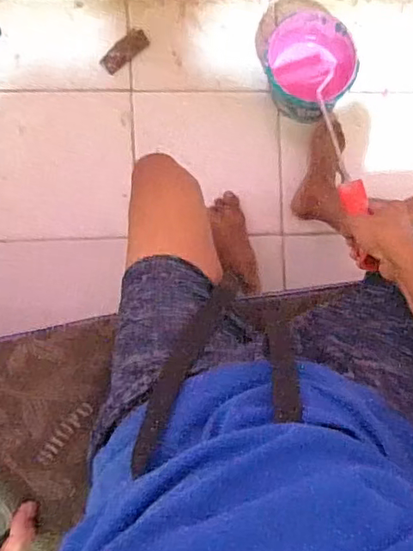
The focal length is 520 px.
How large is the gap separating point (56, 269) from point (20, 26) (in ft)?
1.607

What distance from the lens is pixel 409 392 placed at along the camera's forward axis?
0.437 meters

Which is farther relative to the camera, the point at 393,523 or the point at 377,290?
the point at 377,290

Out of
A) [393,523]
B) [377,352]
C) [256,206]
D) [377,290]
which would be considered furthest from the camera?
[256,206]

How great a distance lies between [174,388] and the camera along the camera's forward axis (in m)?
0.466

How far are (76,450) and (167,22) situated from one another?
915mm

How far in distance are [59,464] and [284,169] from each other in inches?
30.29

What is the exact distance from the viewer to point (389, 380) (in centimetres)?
45.6

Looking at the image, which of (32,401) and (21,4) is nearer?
(32,401)

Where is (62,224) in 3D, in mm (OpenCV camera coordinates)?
(-283, -104, 1179)

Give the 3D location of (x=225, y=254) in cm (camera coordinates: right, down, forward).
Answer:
(4.2, -3.5, 90.8)

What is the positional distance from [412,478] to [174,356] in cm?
23.7

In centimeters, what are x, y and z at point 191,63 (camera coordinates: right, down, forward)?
(-1.7, -44.1, 112.8)

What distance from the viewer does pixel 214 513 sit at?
342 millimetres

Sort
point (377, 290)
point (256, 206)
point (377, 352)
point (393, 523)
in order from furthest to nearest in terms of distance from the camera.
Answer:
point (256, 206) > point (377, 290) > point (377, 352) > point (393, 523)

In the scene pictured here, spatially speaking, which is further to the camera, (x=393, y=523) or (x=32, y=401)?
(x=32, y=401)

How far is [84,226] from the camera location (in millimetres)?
1179

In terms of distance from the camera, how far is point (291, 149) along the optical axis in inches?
43.10

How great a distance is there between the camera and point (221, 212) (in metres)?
1.091

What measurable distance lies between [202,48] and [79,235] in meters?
0.468

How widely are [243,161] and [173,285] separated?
65.0 cm

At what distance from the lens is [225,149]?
44.67 inches

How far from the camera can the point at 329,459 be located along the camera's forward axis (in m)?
0.362
